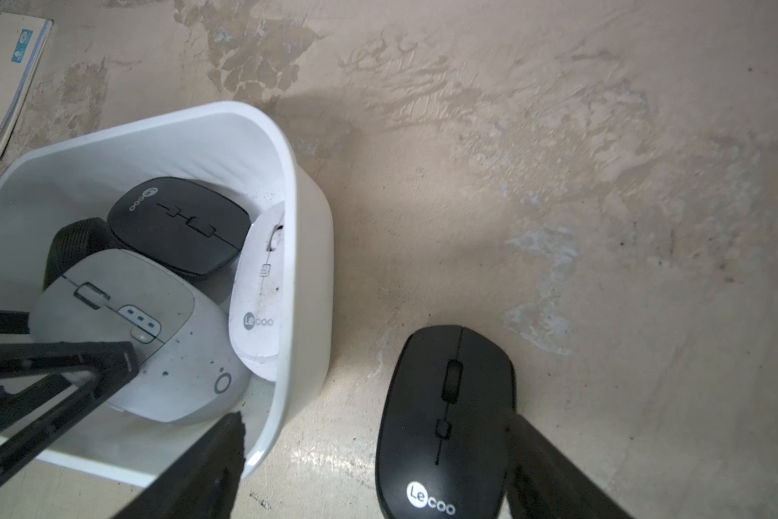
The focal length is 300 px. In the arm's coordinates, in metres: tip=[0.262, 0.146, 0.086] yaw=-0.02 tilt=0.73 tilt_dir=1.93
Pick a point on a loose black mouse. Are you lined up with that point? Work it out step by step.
Loose black mouse: pixel (444, 415)
Going straight down, the gripper lands at: (406, 400)
Offset right in the picture ≈ 0.018 m
Offset up in the picture ≈ -0.005 m
Picture right, in the arm's axes = (cos(yaw), sin(yaw)) = (cos(-0.02), sin(-0.02)) = (1.000, -0.020)
Picture up, in the arm's axes = (-sin(yaw), cos(yaw)) = (0.020, 1.000)
Move = offset right × picture right + offset up × picture up = 0.018 × (1.000, -0.020) + (-0.005) × (0.020, 1.000) = (0.018, -0.005) m
New position = tip + move = (0.262, 0.146) + (0.018, -0.005) = (0.280, 0.141) m
Length of the move = √(0.018² + (-0.005)²) = 0.019 m
Lined up (within 0.02 m)? 0.019 < 0.02, so yes
